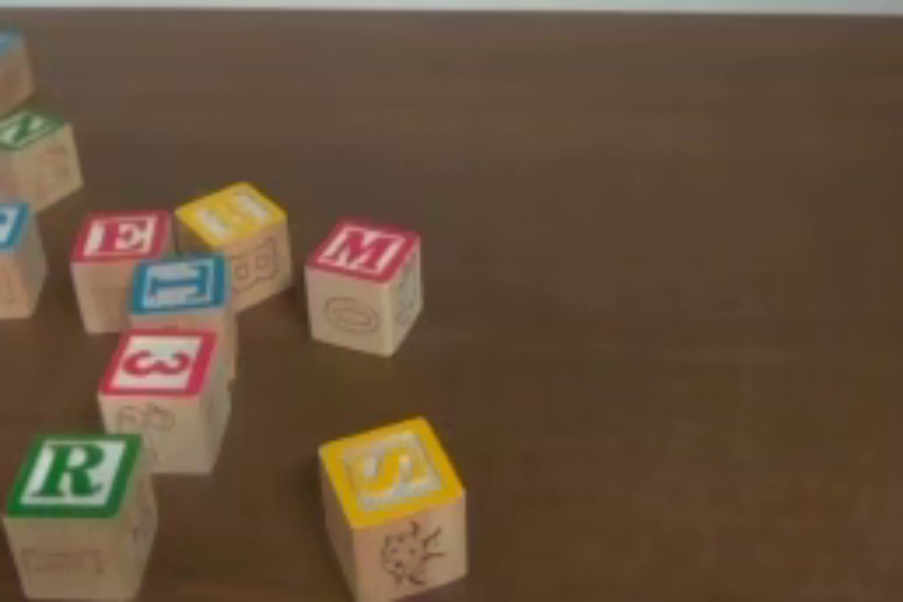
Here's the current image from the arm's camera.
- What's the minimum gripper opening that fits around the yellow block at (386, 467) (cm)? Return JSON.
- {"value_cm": 3.0}
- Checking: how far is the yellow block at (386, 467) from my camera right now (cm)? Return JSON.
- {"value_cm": 29.4}
